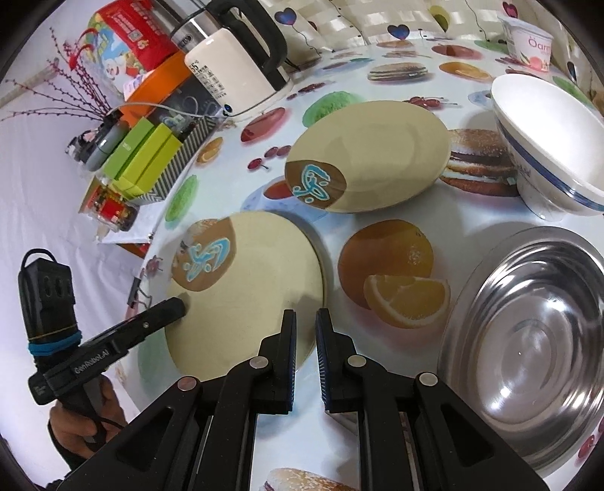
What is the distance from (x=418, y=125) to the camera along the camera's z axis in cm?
15.9

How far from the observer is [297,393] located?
0.441ft

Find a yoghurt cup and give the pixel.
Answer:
[529,38]

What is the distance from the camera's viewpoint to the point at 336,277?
0.514 feet

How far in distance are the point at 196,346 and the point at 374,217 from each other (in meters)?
0.174

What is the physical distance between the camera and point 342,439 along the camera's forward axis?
0.107 meters

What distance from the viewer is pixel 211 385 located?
0.232ft

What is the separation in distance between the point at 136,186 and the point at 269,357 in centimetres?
46.8

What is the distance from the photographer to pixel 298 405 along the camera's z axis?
13.0 centimetres

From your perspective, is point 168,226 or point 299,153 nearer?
point 299,153

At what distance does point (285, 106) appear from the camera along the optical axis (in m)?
0.316

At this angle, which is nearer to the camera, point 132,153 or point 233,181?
point 233,181

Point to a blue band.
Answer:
(545,175)

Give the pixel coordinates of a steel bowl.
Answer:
(529, 332)

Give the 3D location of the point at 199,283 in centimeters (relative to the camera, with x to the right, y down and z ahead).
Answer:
(-9.1, 2.4, 19.2)

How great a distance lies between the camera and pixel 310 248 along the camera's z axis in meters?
0.154

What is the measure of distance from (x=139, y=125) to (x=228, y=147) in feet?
0.806

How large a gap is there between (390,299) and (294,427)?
10.6cm

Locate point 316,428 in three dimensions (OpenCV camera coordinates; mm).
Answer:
(9, 109, 118)

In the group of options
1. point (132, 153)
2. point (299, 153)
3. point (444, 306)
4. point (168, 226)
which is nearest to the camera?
point (444, 306)
